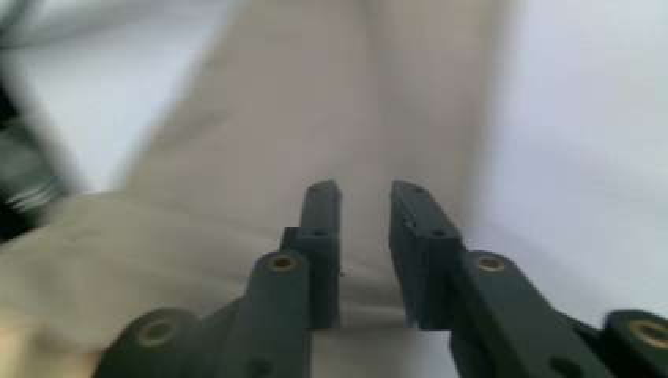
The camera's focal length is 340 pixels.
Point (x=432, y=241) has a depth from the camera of 7.4 cm.
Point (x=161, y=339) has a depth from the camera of 5.5 cm.
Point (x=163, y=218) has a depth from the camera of 19.9 cm.
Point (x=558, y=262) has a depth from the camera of 13.3 cm.
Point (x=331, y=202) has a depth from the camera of 9.7 cm.
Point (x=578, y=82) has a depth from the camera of 17.4 cm.
